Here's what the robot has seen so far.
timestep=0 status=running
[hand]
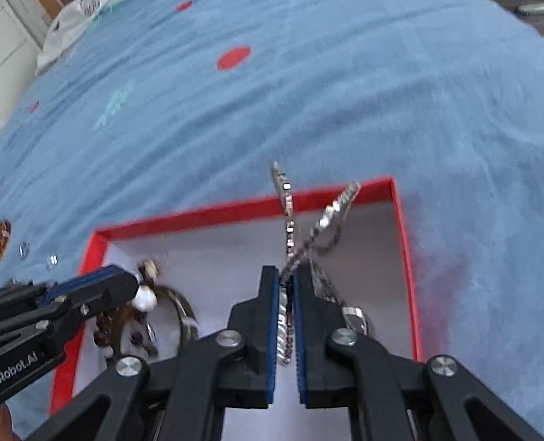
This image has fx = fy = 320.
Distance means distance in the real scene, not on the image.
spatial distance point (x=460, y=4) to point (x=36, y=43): 2263 mm
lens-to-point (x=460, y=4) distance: 251 mm
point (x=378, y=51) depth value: 236 mm
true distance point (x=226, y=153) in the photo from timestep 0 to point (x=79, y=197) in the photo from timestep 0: 186 mm
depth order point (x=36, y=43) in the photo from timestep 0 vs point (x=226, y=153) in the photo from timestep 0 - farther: point (x=36, y=43) in the photo from timestep 0
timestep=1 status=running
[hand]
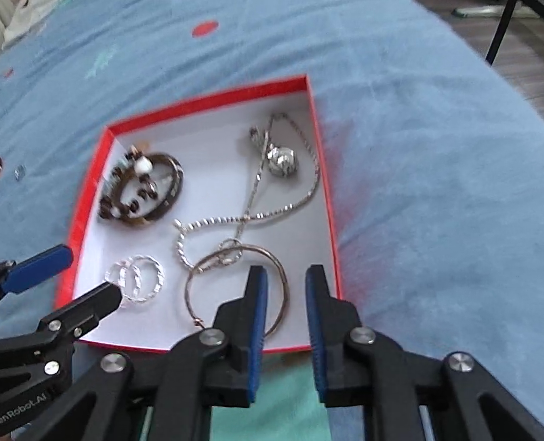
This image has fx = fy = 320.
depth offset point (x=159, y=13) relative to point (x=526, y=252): 339 mm
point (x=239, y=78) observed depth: 319 mm
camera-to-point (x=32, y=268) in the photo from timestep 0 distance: 285 mm
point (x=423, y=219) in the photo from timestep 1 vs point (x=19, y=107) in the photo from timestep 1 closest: point (x=423, y=219) in the photo from timestep 1
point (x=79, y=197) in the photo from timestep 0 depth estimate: 306 mm
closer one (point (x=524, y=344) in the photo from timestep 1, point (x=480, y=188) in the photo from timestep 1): point (x=524, y=344) in the photo from timestep 1
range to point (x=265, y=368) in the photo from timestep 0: 76 mm
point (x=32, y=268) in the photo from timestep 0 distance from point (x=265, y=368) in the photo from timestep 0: 337 mm
